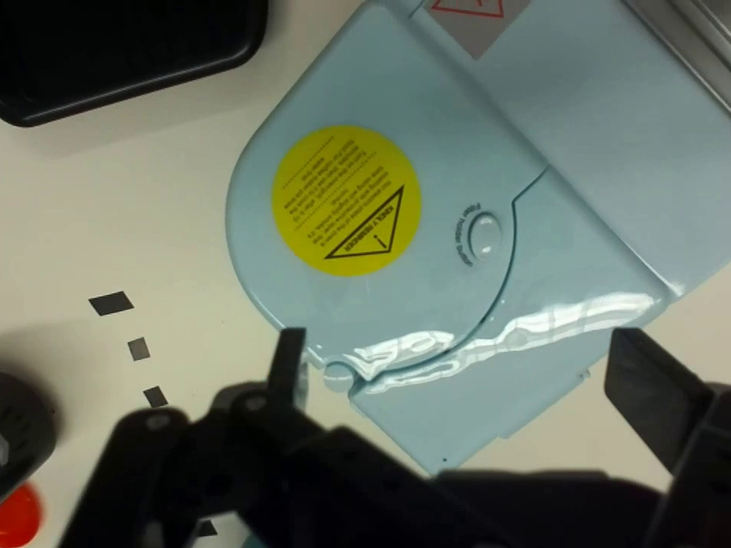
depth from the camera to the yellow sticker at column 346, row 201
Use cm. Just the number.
23.8
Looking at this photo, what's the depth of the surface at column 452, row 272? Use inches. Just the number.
9.4
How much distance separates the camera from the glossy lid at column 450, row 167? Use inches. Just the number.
9.0
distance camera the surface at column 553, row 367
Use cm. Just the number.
24.8
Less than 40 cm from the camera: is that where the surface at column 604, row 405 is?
No
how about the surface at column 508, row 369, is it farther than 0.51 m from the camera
No
